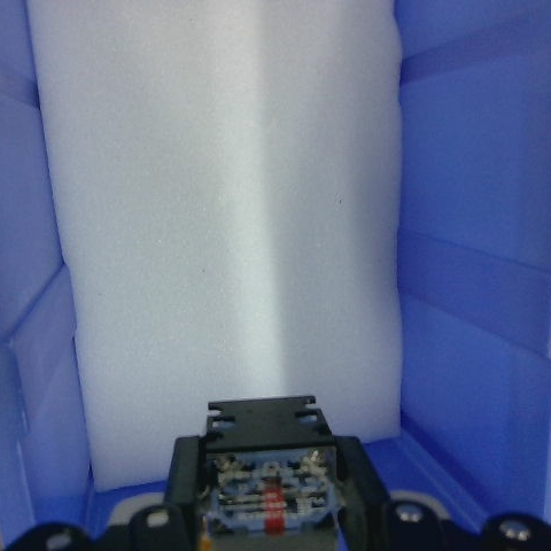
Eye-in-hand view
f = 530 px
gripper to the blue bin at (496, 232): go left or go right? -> right
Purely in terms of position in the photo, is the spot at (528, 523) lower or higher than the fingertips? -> lower
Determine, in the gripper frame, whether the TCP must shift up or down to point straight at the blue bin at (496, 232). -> up
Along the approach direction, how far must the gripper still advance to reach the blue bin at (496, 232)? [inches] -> about 2.2 in
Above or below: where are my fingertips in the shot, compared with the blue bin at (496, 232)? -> below
